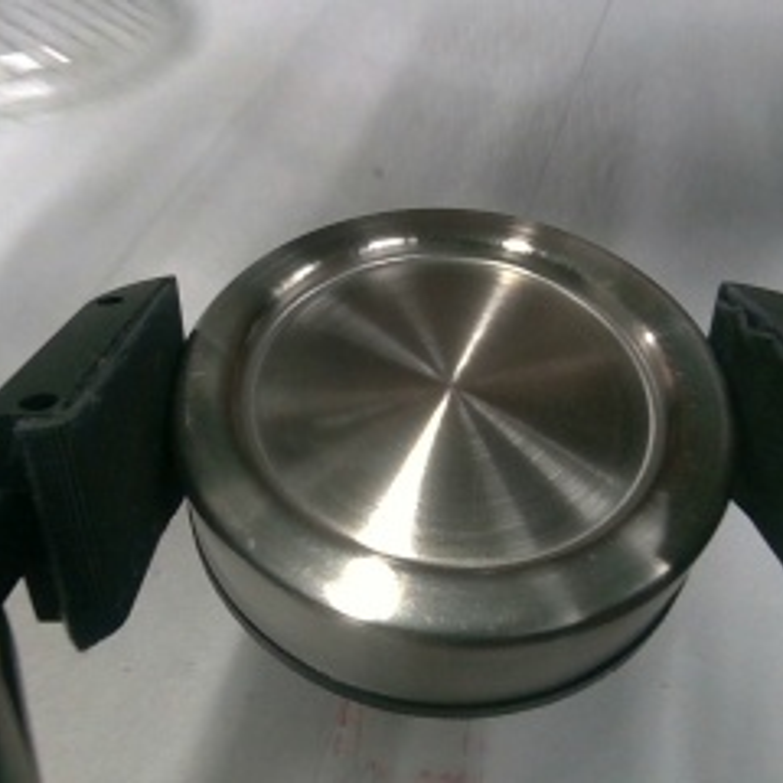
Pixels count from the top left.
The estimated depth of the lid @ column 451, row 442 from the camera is 0.088m.
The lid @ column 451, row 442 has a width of 0.066m.
